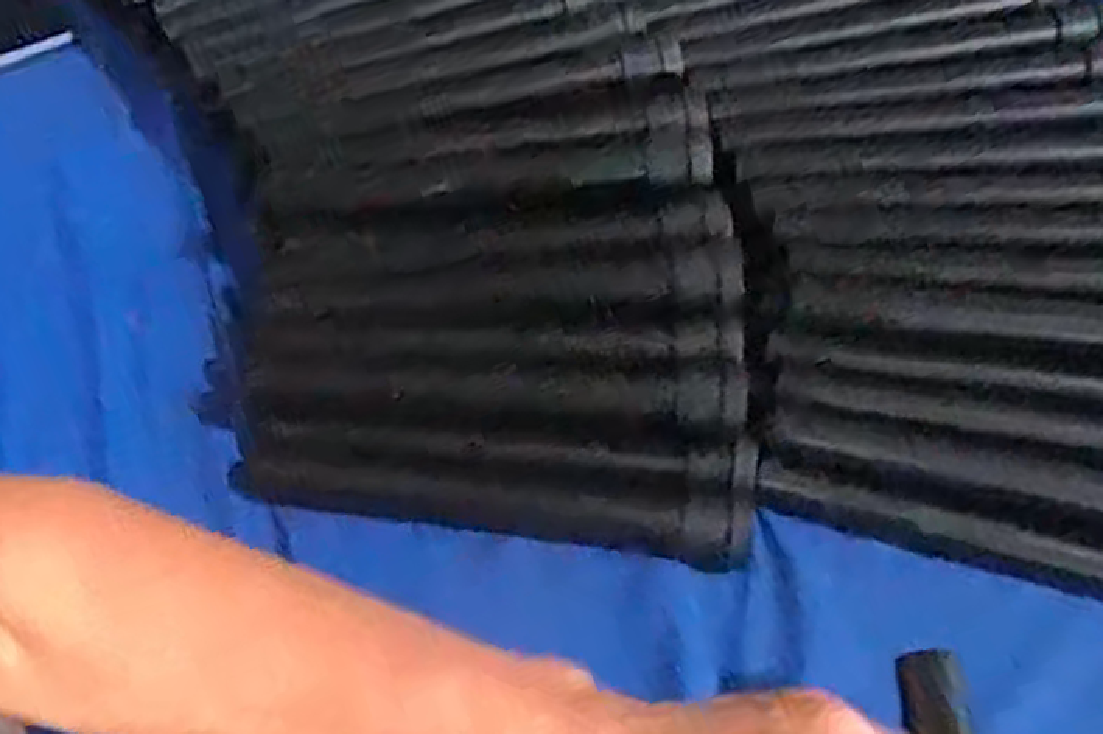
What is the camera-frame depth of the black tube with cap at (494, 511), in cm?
54.7
